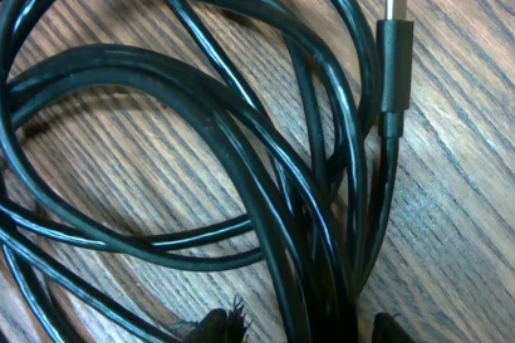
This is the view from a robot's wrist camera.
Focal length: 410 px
The gap from the gripper tips to the smooth black connector at (395,28) is around 7.8 cm.
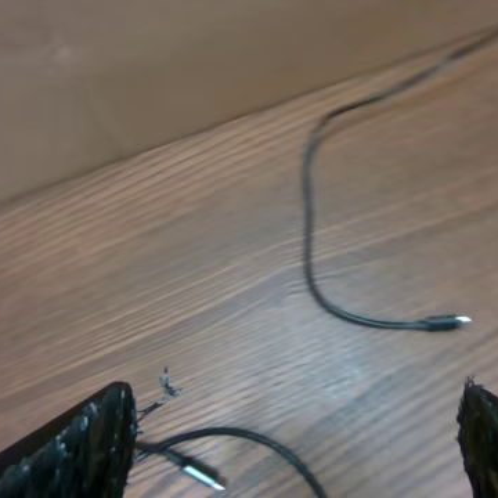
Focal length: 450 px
The gap from the gripper tips to the small connector at (446,323) is around 25.5 cm.
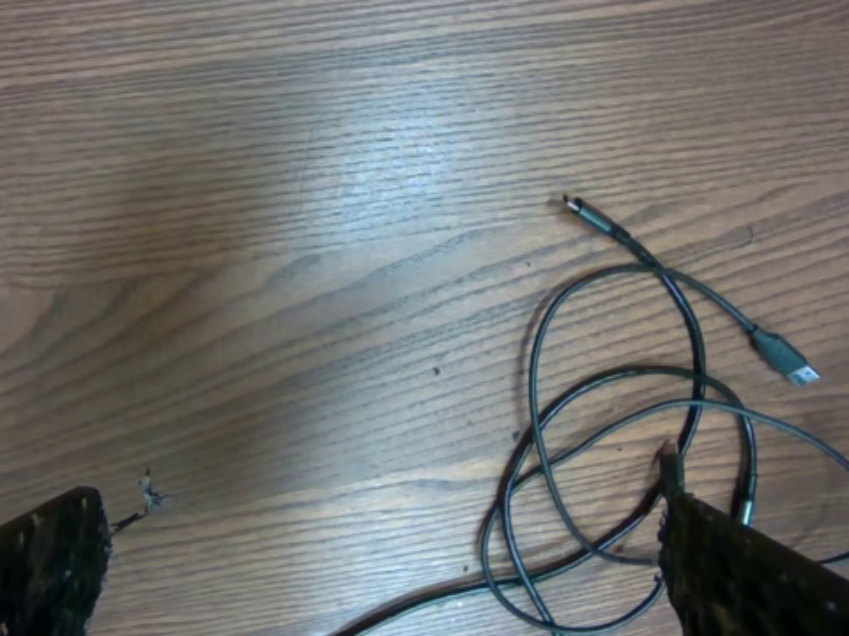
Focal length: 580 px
The gap from the gripper tips to the small connector at (777,352) is around 30.6 cm.
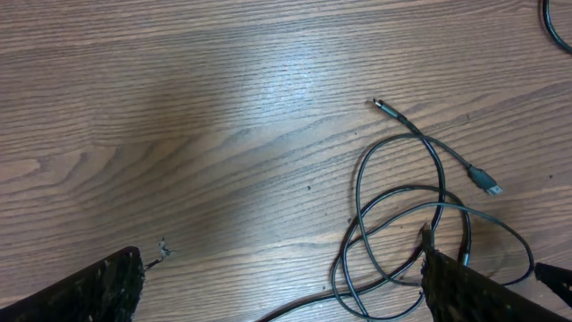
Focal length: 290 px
The gap from the gripper tips to the small connector at (483,180) is around 30.8 cm.
